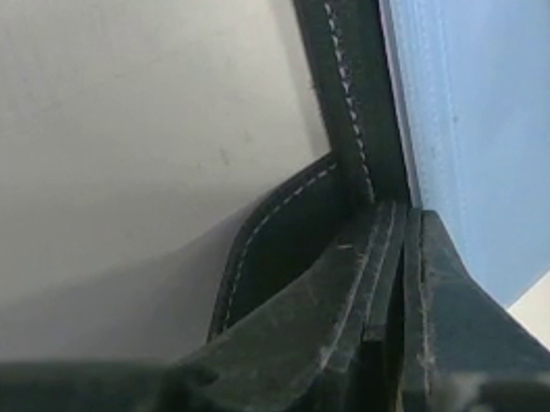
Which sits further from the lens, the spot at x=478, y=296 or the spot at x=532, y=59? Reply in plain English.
The spot at x=532, y=59 is deeper.
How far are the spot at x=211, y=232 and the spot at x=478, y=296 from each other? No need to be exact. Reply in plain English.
Somewhere around 5cm.
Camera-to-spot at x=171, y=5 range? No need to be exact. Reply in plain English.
It's 11cm away.
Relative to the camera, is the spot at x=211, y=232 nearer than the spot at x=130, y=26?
no
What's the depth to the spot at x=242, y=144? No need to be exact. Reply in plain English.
The spot at x=242, y=144 sits about 13cm away.
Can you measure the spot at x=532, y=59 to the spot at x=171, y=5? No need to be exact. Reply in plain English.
Straight line: 7cm.
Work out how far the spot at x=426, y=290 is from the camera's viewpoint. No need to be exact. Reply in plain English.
I'd say 10cm.
